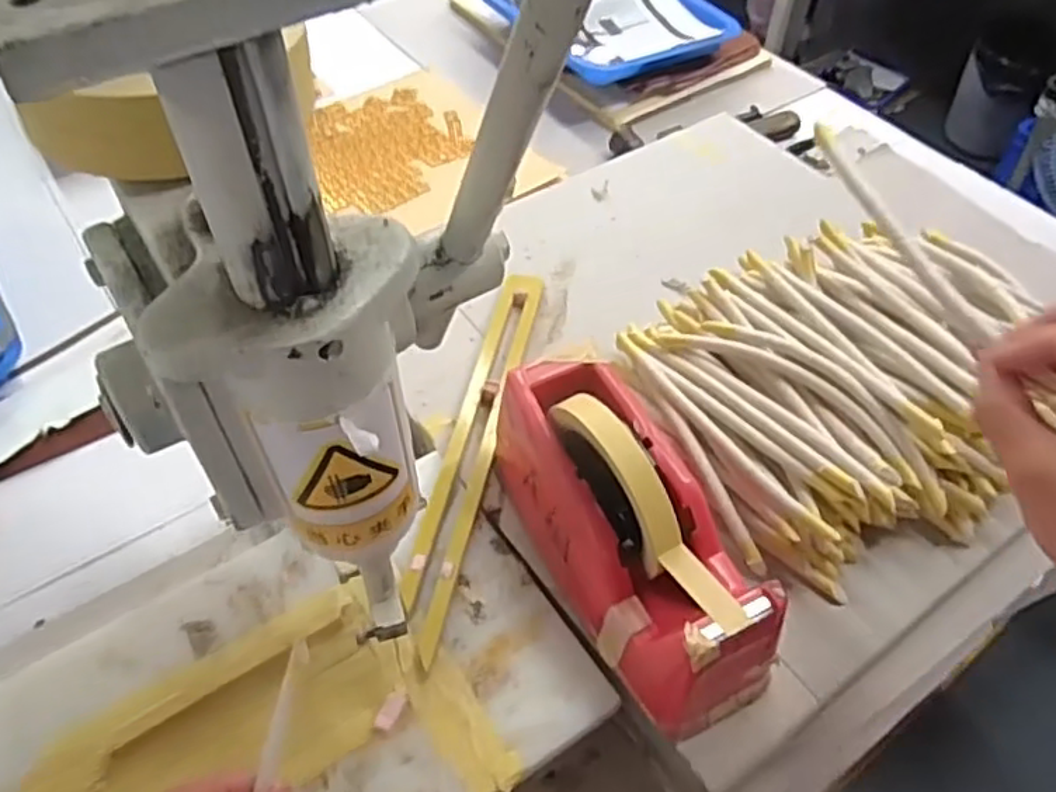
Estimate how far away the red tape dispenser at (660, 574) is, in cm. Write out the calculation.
Opposite edges: (506, 377), (751, 701)
Real span ≈ 22.1 cm
Span in pixels = sqrt((751 - 506)^2 + (701 - 377)^2) = 406 px
Focal length ≈ 800 px
Depth = focal length * real span / span in pixels = 800 * 22.1 / 406 = 43.5 cm
